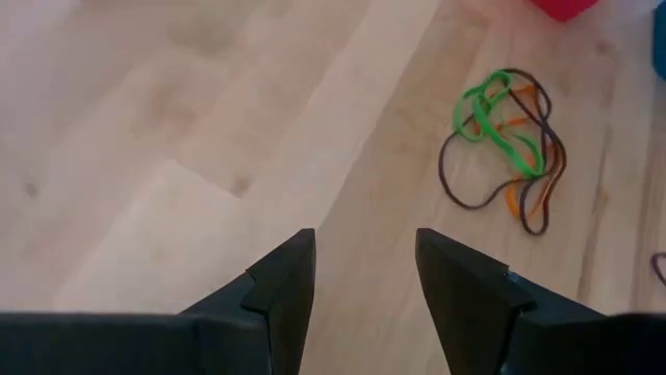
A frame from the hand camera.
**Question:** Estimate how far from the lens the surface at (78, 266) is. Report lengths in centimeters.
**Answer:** Roughly 16.0 centimeters.

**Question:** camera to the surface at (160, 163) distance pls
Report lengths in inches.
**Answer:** Somewhere near 7.2 inches.

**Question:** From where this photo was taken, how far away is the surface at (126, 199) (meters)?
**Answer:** I'd say 0.174 meters.

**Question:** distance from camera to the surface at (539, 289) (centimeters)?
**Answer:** About 6.7 centimeters from the camera.

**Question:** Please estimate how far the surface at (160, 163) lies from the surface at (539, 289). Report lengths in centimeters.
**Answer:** It comes to 18.3 centimeters.

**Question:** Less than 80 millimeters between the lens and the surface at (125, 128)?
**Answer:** nope

